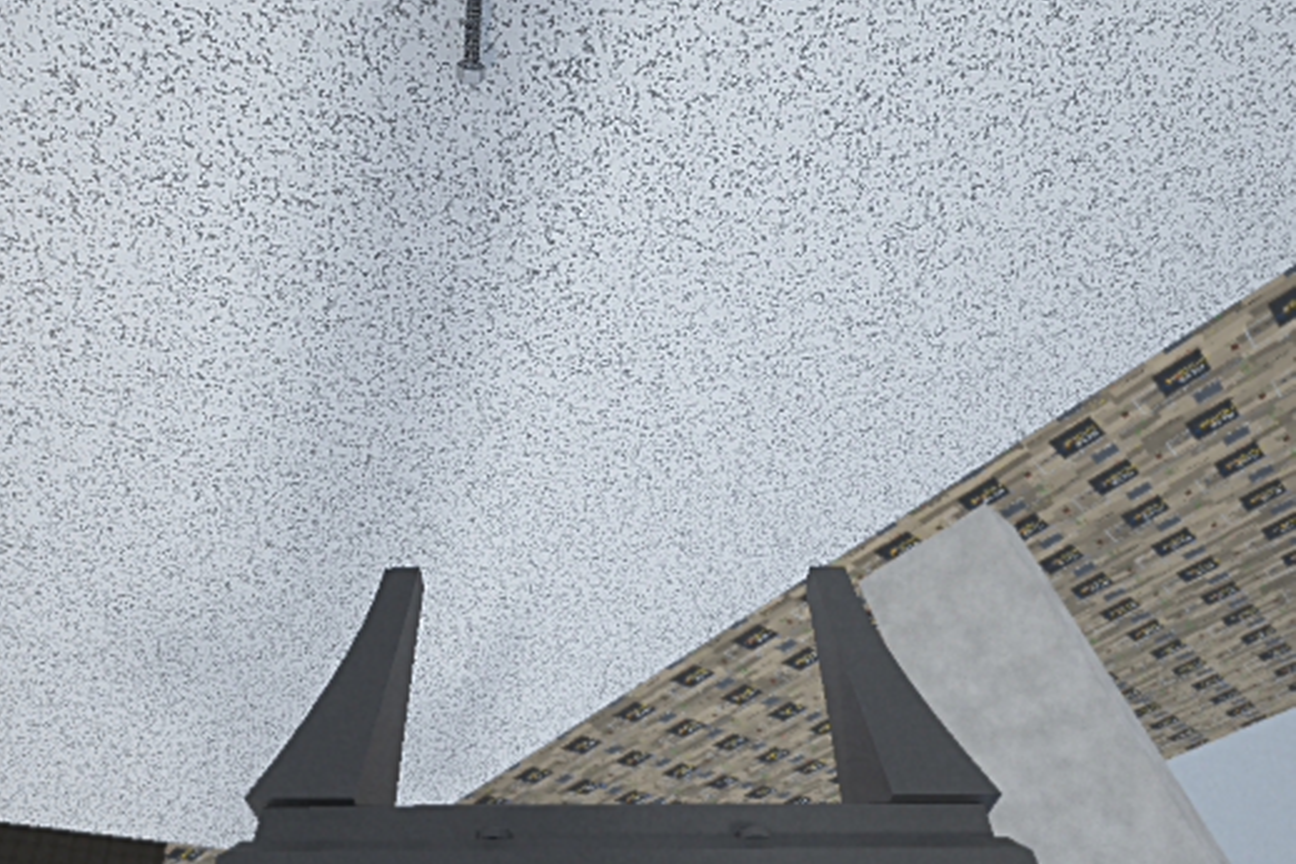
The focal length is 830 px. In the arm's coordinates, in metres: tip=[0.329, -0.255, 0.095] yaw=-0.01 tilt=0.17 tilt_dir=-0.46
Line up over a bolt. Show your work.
Bolt: at (473, 16)
Where the gripper would land: (541, 232)
Gap right in the image ≈ -0.013 m
Gap up in the image ≈ 0.061 m
Image right, in the arm's axes = (cos(yaw), sin(yaw)) = (cos(-0.01), sin(-0.01)) = (1.000, -0.010)
Image up, in the arm's axes = (-sin(yaw), cos(yaw)) = (0.010, 1.000)
Move = gap right * image right + gap up * image up = -0.013 * (1.000, -0.010) + 0.061 * (0.010, 1.000) = (-0.012, 0.061) m
Target = tip + move = (0.329, -0.255) + (-0.012, 0.061) = (0.317, -0.194) m
Distance to move = sqrt((-0.012)^2 + 0.061^2) = 0.062 m
Lined up to begin with (within 0.02 m)? 0.062 >= 0.02, so no
